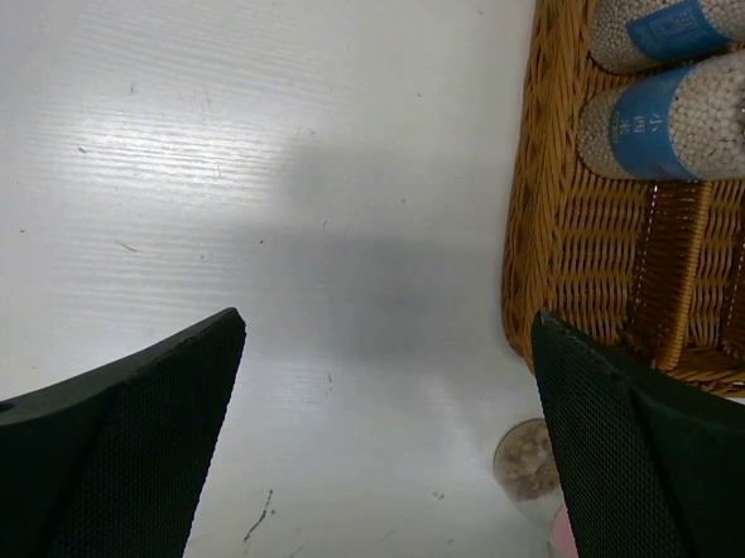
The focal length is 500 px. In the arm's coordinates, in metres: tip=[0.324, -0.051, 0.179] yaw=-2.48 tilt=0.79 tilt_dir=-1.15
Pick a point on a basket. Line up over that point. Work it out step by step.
Basket: at (683, 274)
Where the gripper would land: (333, 254)
Gap right in the picture: about 0.206 m
Gap up in the picture: about -0.009 m
Picture right, in the arm's axes = (cos(yaw), sin(yaw)) = (cos(-2.48), sin(-2.48)) = (-0.789, -0.614)
Picture up, in the arm's axes = (-sin(yaw), cos(yaw)) = (0.614, -0.789)
Move = gap right * picture right + gap up * picture up = 0.206 * (-0.789, -0.614) + (-0.009) * (0.614, -0.789) = (-0.168, -0.119) m
New position = tip + move = (0.324, -0.051) + (-0.168, -0.119) = (0.156, -0.170) m
Distance to move = sqrt((-0.168)^2 + (-0.119)^2) = 0.206 m
Lined up already (within 0.02 m)? 0.206 >= 0.02, so no
